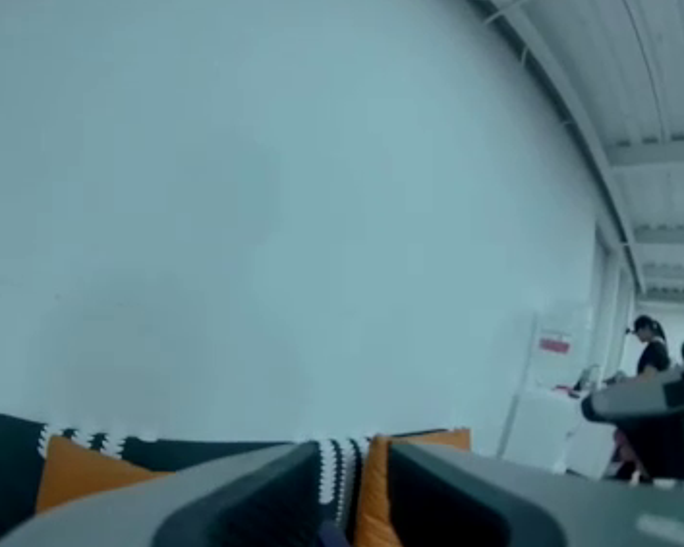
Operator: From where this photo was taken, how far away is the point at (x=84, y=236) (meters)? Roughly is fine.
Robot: 0.53 m
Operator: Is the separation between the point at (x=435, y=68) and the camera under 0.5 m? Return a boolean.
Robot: false
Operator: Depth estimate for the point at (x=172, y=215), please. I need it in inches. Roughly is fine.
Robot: 25 in
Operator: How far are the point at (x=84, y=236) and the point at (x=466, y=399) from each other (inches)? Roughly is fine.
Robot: 61 in
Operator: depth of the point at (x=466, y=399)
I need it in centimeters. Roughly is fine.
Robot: 126 cm
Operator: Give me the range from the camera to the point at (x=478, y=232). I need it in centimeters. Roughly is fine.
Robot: 127 cm
